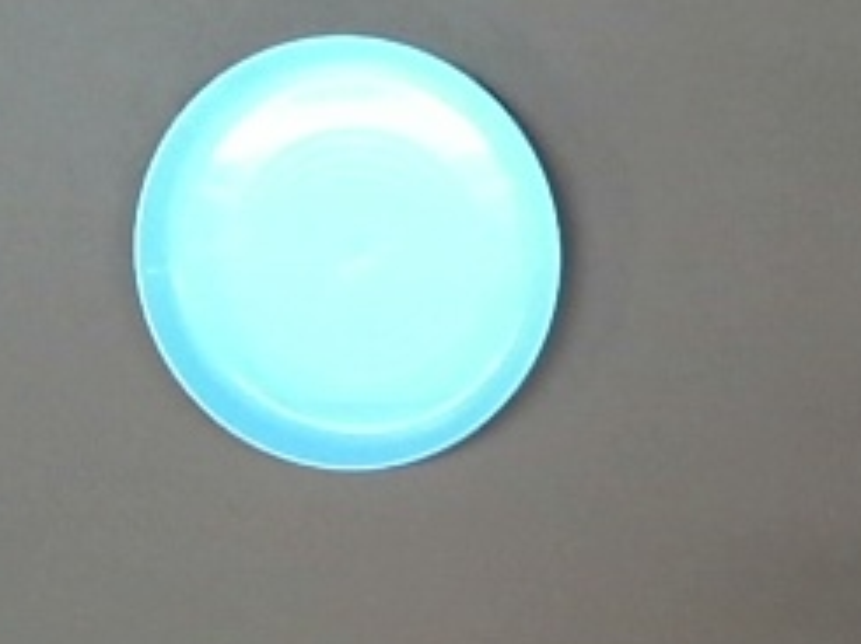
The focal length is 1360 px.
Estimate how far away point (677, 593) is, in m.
0.614
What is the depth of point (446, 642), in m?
0.624
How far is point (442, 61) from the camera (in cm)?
58.1
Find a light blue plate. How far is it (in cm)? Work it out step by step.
Position in the image: (348, 236)
Endpoints: (348, 36), (348, 467)
Size in pixels = 467 - 36 = 431 px
Actual size ≈ 18.4 cm
Depth = focal length * actual size / size in pixels = 1360 * 18.4 / 431 = 58.1 cm
